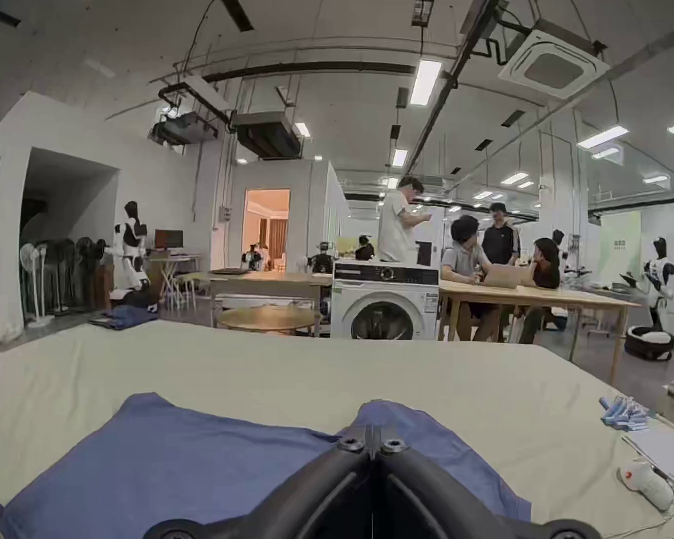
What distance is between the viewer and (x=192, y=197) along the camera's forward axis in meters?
5.89

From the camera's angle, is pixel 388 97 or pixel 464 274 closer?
pixel 464 274

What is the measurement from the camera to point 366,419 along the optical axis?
1.370 feet

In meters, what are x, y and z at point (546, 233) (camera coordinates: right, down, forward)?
(4.849, -1.003, 5.410)

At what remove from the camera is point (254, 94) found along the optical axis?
6.12 m

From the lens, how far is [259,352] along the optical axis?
86.3cm

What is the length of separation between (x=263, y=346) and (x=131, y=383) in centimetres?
46.3

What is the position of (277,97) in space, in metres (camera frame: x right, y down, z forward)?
(-1.734, -4.758, 6.895)

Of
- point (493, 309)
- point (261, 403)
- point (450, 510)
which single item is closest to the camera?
point (450, 510)

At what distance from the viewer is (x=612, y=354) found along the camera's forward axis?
2210 mm

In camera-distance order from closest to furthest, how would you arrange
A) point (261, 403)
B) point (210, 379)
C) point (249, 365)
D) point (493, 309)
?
point (261, 403) < point (210, 379) < point (249, 365) < point (493, 309)

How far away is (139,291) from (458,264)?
12.434 ft

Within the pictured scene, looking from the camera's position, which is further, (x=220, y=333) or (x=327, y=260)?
(x=327, y=260)

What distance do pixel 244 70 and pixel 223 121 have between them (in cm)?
184.5

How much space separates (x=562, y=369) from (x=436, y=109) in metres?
4.98

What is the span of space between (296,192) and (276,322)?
5.19 m

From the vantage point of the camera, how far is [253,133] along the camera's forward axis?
5.21 meters

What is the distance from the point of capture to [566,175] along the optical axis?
16.362 ft

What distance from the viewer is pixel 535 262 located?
2091 mm

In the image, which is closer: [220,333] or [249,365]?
[249,365]

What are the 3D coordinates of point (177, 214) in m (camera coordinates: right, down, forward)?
(-3.519, -1.283, 5.644)

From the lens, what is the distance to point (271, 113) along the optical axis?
499.4cm

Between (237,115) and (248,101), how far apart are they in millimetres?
1134
